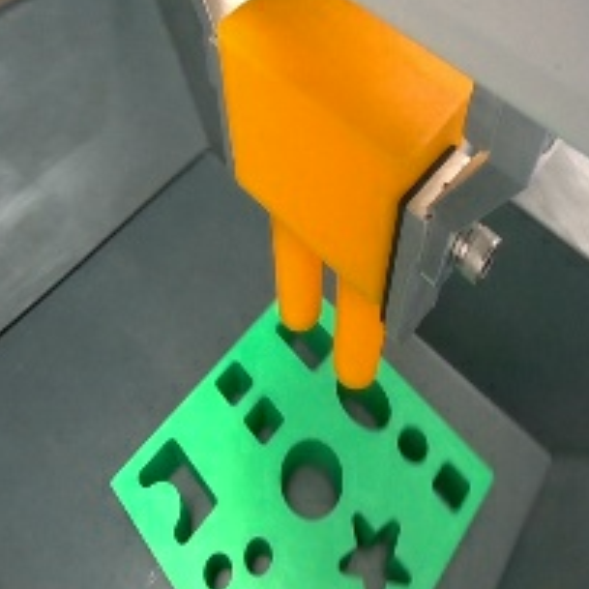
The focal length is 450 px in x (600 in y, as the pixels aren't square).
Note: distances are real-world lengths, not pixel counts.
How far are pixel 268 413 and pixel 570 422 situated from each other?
0.922 ft

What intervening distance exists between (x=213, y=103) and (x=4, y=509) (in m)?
0.396

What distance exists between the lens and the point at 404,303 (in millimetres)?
128

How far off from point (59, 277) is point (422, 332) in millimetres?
409

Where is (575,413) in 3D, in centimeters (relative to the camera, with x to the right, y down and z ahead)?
(25.7, 8.2, 40.3)

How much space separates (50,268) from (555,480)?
1.808 feet

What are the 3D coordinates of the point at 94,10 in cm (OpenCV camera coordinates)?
(-23.8, -25.4, 54.6)

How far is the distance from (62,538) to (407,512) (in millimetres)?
304

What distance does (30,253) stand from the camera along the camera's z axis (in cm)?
50.2

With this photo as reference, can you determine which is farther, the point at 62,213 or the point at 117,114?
the point at 117,114

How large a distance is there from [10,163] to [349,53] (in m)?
0.493

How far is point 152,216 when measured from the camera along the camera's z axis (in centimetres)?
56.7

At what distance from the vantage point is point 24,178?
50.2 centimetres

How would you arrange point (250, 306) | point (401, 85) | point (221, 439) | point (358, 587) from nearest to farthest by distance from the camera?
point (401, 85), point (358, 587), point (221, 439), point (250, 306)

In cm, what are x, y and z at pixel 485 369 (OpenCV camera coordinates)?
(19.4, 5.7, 45.2)

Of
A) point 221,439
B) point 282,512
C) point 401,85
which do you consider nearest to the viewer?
point 401,85

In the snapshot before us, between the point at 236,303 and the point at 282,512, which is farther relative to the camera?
the point at 236,303

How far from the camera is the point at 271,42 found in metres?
0.133

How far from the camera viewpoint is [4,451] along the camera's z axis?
1.423 ft

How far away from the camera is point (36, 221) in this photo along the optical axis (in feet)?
1.659

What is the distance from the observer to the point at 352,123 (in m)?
0.117

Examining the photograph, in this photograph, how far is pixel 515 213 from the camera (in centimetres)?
37.4

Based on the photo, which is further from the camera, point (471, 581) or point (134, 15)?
point (134, 15)
